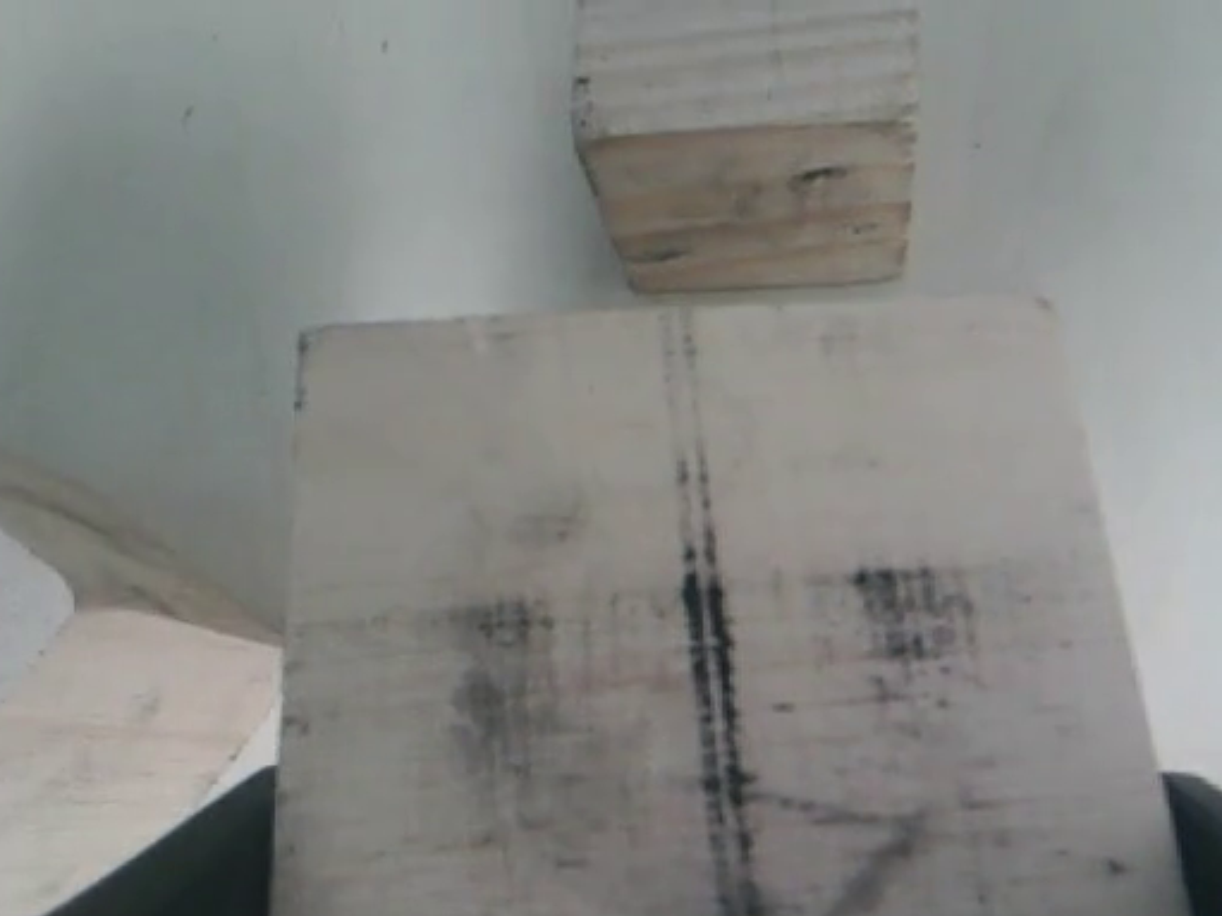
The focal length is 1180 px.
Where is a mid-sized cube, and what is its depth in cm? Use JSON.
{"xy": [742, 125], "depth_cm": 16.1}
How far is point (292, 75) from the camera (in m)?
0.233
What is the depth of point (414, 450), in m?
0.111
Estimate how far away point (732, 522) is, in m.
0.108
